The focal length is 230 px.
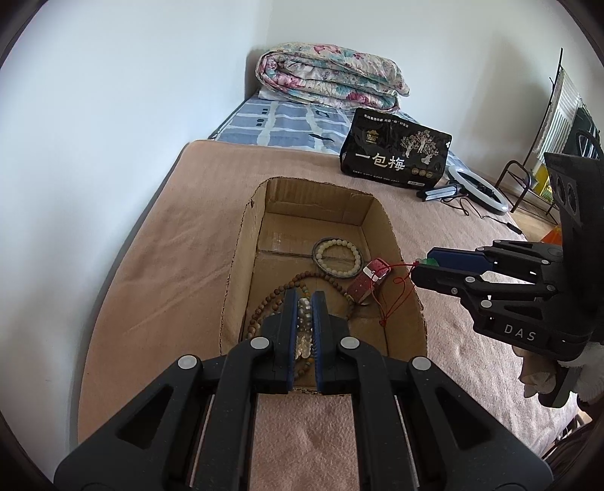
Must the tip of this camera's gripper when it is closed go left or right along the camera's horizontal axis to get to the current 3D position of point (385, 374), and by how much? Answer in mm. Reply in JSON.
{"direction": "right", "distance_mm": 26}

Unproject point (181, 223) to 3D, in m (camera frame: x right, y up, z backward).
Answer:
(-0.177, 0.022, -0.307)

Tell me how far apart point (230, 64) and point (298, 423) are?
2.952 feet

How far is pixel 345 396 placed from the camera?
18.6 cm

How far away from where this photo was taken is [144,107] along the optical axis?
0.839 ft

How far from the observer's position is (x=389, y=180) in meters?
0.480

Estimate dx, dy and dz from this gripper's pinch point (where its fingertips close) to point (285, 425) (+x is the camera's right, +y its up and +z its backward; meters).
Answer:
(-0.015, -0.135, -0.029)

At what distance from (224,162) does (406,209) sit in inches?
14.83

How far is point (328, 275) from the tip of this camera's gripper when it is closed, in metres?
0.153

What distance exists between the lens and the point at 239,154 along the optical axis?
460mm

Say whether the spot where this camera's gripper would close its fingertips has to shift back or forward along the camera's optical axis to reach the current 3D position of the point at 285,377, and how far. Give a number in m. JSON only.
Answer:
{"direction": "back", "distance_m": 0.065}

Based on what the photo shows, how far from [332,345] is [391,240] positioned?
217 millimetres

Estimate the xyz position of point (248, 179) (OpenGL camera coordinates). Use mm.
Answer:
(-98, 105, -407)

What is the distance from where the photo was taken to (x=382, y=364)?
0.214 feet

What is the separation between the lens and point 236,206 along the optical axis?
13.80 inches

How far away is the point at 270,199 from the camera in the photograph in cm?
33.5

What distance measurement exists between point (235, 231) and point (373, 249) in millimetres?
192

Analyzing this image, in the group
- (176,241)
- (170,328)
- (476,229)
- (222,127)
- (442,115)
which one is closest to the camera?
(170,328)

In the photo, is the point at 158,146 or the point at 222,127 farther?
the point at 222,127

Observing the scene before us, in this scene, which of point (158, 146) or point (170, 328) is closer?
point (170, 328)

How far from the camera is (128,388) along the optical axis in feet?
0.471

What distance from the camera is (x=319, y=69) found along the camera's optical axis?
0.850m

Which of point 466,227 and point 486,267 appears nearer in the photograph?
point 486,267

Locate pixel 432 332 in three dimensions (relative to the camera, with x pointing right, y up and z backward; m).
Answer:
(0.163, -0.120, -0.244)

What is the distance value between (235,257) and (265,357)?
14.7cm

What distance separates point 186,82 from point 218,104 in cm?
24.8

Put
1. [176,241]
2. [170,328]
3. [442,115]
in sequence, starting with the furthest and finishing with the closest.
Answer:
1. [442,115]
2. [176,241]
3. [170,328]
